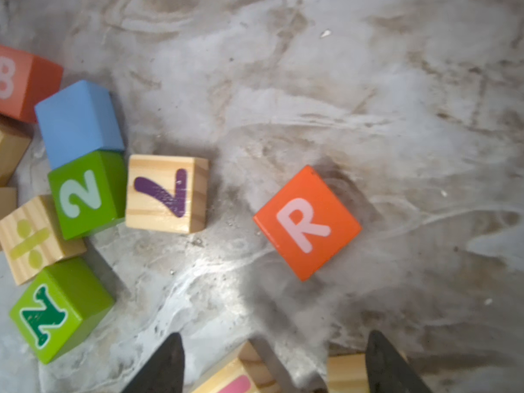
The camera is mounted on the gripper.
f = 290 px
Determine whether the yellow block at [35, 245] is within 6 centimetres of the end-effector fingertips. no
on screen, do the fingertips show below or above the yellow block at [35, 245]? below
